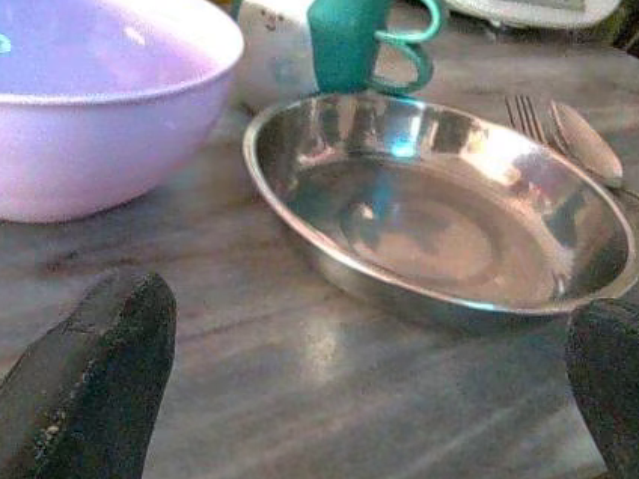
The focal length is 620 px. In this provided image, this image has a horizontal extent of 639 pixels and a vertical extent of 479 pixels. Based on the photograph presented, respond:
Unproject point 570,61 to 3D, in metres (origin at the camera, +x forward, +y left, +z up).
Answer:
(0.540, -0.222, 0.157)

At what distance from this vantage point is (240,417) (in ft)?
0.539

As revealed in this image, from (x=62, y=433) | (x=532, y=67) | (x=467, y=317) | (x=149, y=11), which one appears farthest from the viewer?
(x=532, y=67)

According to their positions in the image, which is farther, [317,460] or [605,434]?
[317,460]

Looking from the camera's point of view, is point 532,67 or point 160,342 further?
point 532,67

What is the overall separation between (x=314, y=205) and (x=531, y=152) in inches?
4.33

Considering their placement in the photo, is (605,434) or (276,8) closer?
(605,434)

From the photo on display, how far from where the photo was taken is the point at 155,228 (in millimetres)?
221

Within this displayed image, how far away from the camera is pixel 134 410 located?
80mm

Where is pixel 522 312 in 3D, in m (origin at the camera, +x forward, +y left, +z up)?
(0.188, -0.063, -0.023)

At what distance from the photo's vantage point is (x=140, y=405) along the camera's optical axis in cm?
8.3

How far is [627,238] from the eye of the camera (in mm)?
240

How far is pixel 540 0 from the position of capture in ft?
1.874

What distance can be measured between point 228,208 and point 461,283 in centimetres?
9.5

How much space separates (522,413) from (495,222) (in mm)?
107

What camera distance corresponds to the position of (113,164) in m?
0.176

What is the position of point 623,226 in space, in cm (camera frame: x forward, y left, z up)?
(24.8, -12.5, 0.5)

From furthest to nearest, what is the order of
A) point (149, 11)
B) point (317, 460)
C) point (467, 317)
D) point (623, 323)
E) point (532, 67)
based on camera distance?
point (532, 67)
point (149, 11)
point (467, 317)
point (317, 460)
point (623, 323)

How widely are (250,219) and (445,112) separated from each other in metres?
0.117

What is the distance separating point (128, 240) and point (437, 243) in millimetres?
121

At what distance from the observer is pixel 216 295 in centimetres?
20.1

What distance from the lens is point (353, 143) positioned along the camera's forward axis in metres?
0.291

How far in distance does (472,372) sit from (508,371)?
0.013 metres
